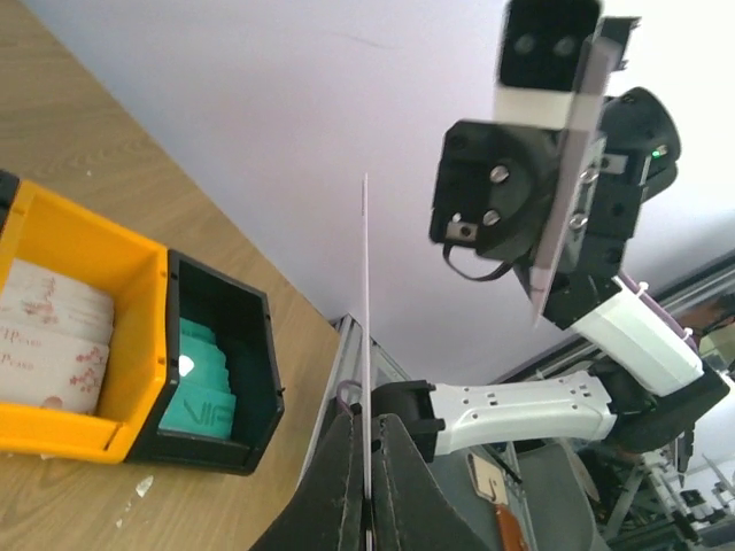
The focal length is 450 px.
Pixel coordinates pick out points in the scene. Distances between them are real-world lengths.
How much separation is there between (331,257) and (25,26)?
50.0cm

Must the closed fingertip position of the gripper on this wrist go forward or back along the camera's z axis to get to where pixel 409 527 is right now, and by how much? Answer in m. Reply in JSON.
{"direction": "back", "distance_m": 0.041}

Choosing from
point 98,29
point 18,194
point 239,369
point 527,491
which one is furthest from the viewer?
point 527,491

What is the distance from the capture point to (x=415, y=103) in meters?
0.63

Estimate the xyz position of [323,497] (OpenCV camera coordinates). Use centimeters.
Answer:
(-0.6, 2.9, 6.1)

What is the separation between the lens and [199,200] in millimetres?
645

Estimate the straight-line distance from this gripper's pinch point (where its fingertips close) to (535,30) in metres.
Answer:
0.21

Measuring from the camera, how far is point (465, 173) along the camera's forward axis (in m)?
0.24

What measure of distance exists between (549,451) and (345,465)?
1.12 meters

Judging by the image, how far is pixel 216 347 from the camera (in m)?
0.47

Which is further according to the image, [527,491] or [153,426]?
[527,491]

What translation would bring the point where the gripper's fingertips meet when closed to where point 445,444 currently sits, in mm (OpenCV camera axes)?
(81, 137, 371)

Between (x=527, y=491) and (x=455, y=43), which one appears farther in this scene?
(x=527, y=491)

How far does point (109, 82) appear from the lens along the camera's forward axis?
2.154ft

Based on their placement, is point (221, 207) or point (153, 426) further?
point (221, 207)

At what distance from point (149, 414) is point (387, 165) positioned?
480 mm

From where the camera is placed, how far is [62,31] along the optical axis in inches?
24.76

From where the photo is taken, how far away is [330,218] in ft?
2.37

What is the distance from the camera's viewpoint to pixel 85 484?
322mm

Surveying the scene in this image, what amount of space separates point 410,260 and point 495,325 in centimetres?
19.7

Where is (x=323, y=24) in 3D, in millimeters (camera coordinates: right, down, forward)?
(-57, -341, 597)

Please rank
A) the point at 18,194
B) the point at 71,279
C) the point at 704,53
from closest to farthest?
the point at 18,194 → the point at 71,279 → the point at 704,53

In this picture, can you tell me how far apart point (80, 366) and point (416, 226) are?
500mm

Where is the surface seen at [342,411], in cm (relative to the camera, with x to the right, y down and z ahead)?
(-3.0, 17.3, 59.4)

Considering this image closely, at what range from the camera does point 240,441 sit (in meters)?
0.42

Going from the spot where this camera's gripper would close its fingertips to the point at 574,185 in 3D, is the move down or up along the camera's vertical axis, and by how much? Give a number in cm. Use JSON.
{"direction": "up", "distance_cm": 6.7}

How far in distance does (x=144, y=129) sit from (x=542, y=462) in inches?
40.75
